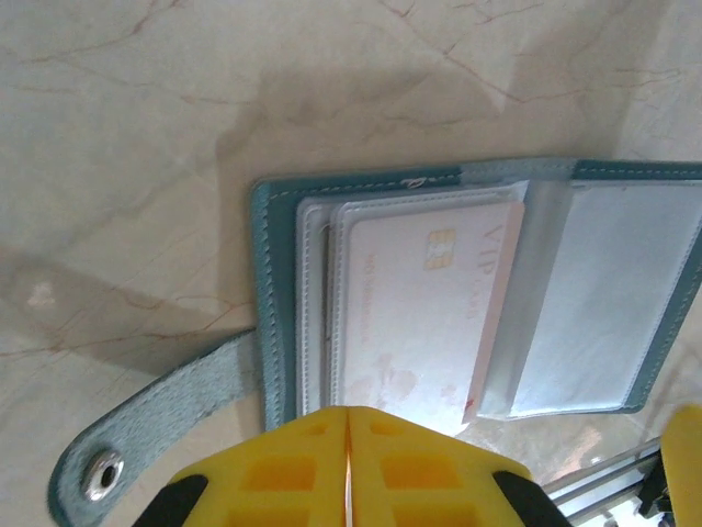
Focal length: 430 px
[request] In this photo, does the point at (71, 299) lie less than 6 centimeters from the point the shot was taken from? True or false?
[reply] False.
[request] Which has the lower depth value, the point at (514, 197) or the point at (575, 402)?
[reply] The point at (514, 197).
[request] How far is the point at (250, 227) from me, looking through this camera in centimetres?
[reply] 10.3 centimeters.
